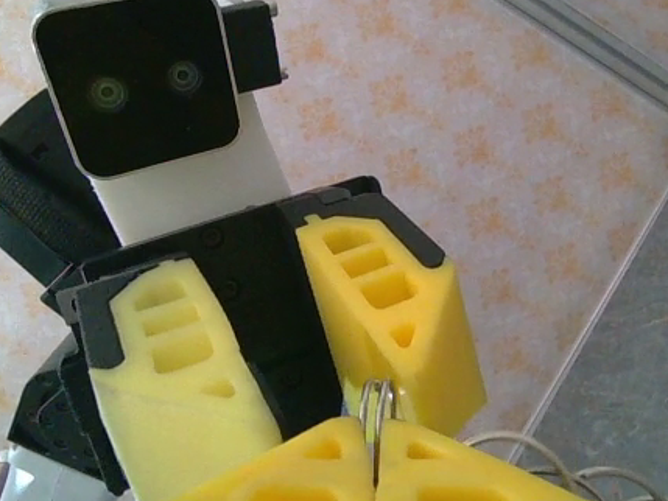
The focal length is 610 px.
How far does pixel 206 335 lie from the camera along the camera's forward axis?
12.0 centimetres

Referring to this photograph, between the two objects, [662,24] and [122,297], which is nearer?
[122,297]

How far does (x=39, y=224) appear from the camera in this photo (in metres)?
0.226

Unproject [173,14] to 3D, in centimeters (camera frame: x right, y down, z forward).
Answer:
(-3.9, -5.7, 14.7)

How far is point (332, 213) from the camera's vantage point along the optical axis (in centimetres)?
15.8

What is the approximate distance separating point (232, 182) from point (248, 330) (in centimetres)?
4.1

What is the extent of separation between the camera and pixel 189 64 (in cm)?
15.4

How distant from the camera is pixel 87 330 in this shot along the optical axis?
0.127 meters

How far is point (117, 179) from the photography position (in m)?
0.166

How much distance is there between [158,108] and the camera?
0.511ft

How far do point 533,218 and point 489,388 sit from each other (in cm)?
23.4

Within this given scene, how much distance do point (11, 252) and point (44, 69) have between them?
12.7cm

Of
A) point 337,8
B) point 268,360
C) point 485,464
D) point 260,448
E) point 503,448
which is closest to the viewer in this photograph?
point 485,464

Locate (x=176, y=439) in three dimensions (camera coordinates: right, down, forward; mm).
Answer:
(-26, 32, 106)

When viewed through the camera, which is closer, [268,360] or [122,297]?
[122,297]

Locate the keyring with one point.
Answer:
[383,400]

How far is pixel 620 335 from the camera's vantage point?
64.9cm

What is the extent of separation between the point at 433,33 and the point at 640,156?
319mm
